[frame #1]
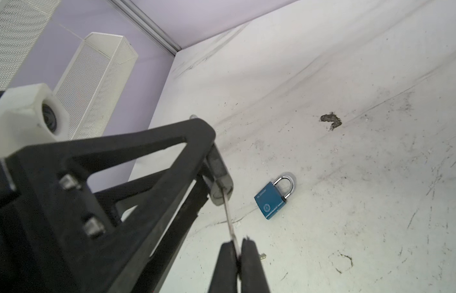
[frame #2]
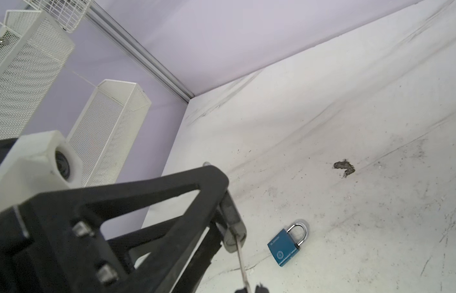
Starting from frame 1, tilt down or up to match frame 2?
up
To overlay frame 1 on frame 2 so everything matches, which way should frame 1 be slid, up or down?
down
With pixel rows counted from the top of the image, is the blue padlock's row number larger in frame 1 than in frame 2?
no
